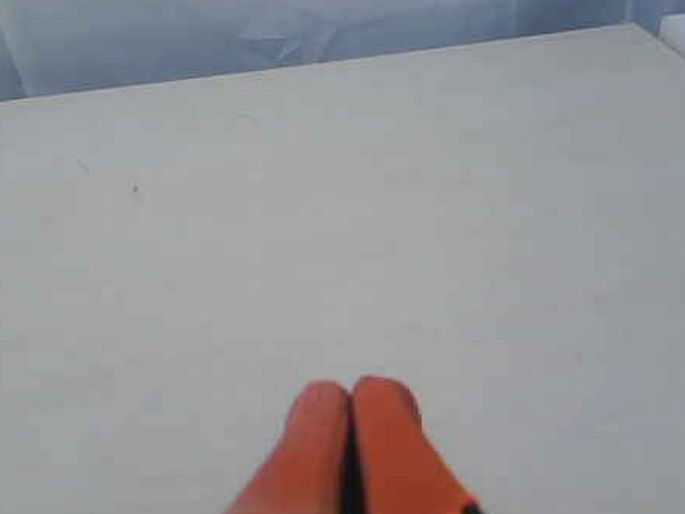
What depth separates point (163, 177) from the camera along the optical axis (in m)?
0.507

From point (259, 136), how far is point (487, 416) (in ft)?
0.978

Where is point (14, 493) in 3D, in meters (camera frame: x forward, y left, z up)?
(0.310, 0.130, -0.094)

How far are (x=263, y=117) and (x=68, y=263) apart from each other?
0.203 metres

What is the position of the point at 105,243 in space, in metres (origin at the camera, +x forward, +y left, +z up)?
(0.441, 0.136, 0.008)

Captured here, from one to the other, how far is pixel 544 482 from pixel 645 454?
0.144 feet

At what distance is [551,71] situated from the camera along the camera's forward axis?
606mm

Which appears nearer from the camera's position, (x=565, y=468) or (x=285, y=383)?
(x=565, y=468)

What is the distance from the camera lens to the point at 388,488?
0.278ft

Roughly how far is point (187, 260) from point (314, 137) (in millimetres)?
162

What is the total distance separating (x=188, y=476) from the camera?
1.018 ft

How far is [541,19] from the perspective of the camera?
72.6 centimetres

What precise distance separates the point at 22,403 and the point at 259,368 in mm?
106

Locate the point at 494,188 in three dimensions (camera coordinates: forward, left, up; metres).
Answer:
(0.474, -0.096, 0.043)

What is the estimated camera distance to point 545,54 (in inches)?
24.88

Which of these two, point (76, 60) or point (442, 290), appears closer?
point (442, 290)

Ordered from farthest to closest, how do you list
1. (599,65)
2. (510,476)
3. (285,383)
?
(599,65) > (285,383) > (510,476)

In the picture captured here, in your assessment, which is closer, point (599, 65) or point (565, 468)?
point (565, 468)

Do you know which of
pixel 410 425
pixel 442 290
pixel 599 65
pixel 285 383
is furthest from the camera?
pixel 599 65

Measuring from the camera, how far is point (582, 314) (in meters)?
0.375

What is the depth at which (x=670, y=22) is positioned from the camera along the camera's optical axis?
25.97 inches

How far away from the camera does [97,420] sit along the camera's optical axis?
33.5 cm

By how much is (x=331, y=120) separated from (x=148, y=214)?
0.166 metres
